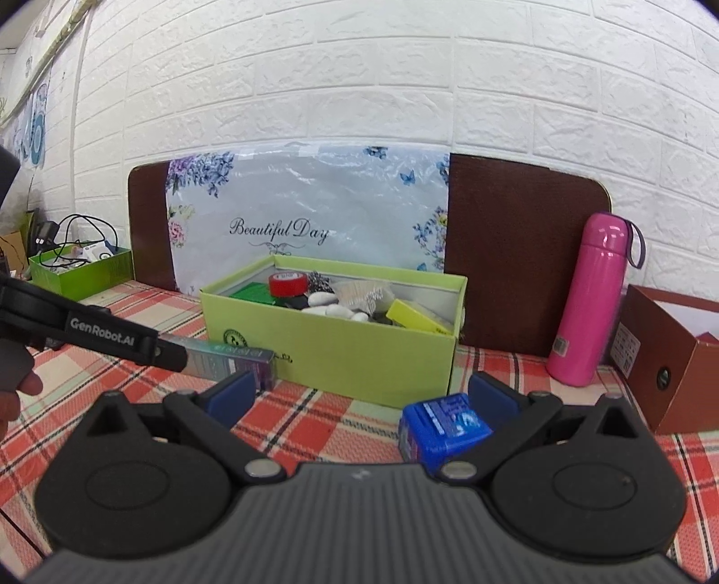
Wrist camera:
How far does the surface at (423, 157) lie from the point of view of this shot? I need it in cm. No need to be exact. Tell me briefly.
The surface at (423, 157) sits 38 cm from the camera.
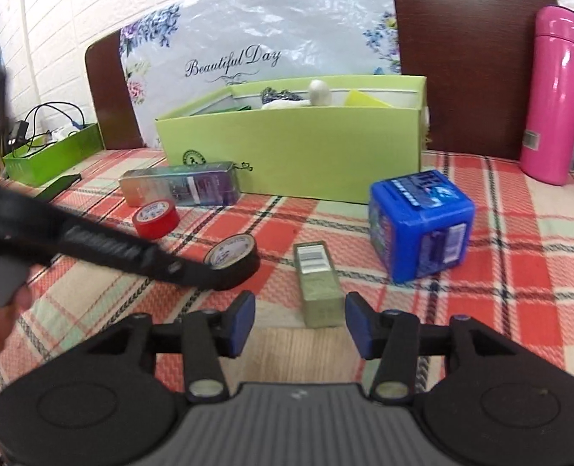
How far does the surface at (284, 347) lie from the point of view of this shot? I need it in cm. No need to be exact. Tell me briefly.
The surface at (284, 347) sits 17 cm from the camera.
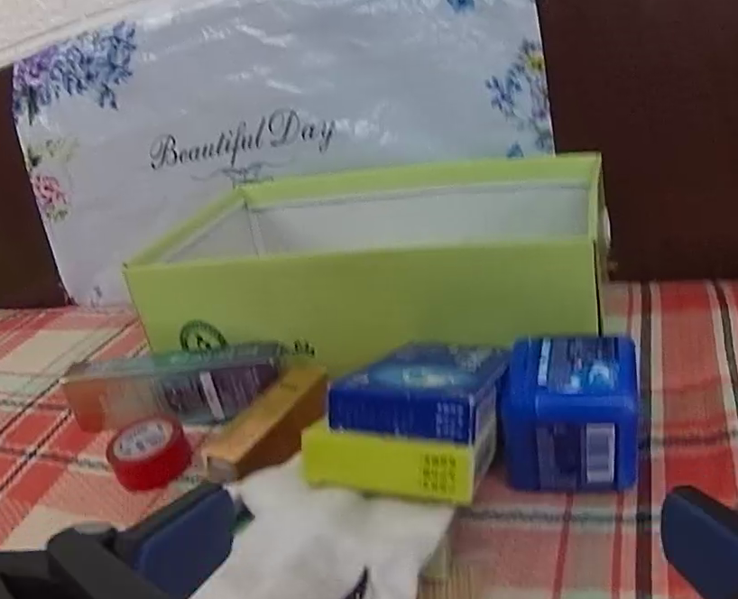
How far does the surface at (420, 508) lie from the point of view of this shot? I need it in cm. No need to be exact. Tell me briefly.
The surface at (420, 508) sits 24 cm from the camera.
